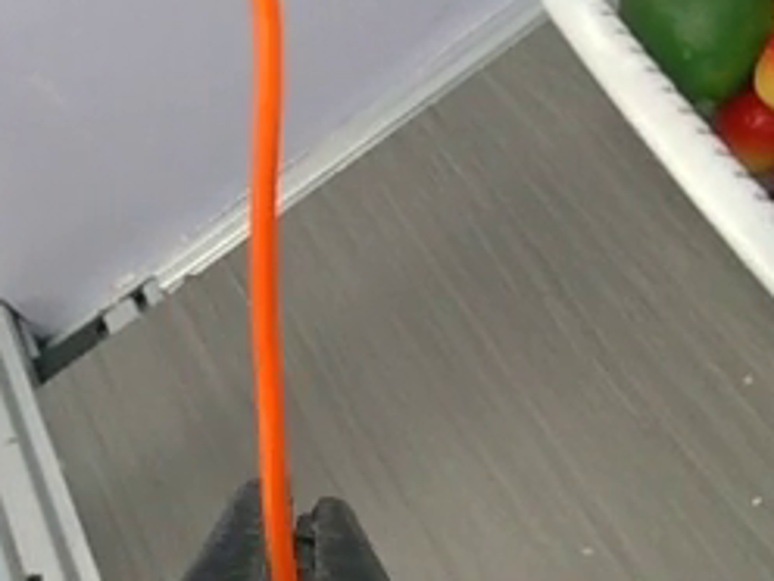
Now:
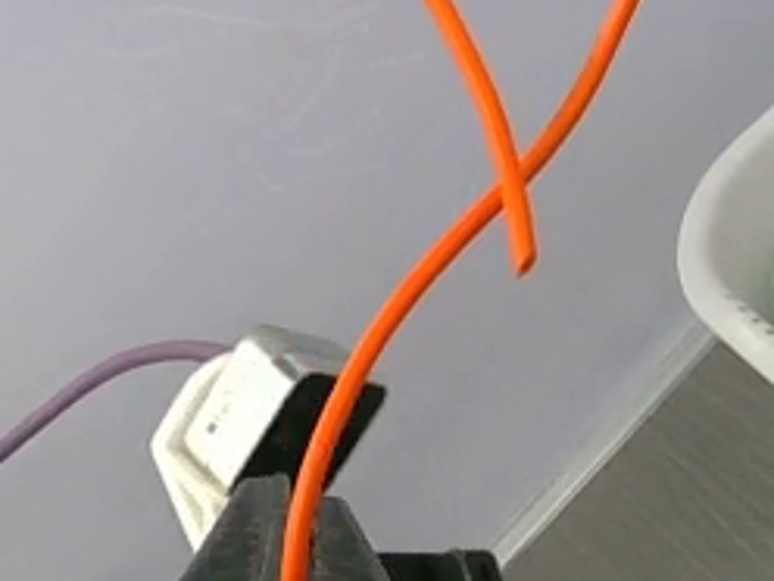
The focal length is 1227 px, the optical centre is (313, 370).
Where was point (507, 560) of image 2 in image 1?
[233, 237]
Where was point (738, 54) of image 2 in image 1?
out of view
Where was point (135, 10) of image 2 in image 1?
out of view
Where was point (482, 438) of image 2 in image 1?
[233, 90]
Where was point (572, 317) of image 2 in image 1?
out of view
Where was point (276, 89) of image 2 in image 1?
out of view
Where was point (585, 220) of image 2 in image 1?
out of view
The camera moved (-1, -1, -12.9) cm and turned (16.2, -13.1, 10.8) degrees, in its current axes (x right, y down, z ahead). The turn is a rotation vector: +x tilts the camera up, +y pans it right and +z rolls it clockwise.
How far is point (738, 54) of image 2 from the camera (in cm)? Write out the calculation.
Same point in image 1: out of view, so can't triangulate
Estimated depth ≈ 78.7 cm
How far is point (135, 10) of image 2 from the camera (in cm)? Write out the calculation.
Same point in image 1: out of view, so can't triangulate
Estimated depth ≈ 64.8 cm
